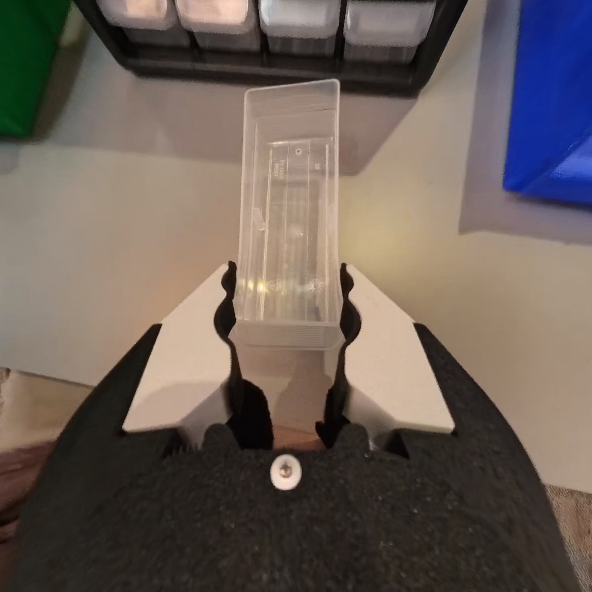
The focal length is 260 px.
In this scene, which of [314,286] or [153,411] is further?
[314,286]

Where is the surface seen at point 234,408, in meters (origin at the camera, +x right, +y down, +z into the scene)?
(-0.018, 0.033, 0.078)

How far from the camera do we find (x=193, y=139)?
22.9 centimetres

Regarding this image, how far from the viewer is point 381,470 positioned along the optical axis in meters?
0.05

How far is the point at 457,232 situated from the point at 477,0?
0.699 ft

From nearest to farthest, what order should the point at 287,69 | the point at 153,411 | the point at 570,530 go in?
the point at 153,411, the point at 287,69, the point at 570,530

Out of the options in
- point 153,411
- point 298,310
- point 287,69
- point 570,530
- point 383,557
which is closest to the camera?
point 383,557

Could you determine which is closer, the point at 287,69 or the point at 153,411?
the point at 153,411

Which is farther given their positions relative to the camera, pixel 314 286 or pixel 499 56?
pixel 499 56

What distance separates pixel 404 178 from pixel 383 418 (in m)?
0.21

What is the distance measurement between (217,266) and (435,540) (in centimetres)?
20.4

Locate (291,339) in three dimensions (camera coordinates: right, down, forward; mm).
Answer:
(-3, 27, 164)

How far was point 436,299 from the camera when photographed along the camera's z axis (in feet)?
0.67

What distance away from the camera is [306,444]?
0.20 meters

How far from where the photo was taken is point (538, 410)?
19.2 cm

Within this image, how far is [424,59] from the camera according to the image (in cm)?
18.8

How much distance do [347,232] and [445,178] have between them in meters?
0.09

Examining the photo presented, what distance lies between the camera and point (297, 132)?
0.17 metres

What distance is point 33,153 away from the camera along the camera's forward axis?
0.23 m

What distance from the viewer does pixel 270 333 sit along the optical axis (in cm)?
16.2

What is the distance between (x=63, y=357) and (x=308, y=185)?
0.781ft

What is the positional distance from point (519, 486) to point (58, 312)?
0.29 m

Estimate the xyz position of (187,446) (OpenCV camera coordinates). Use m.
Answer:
(-0.027, 0.037, 0.065)
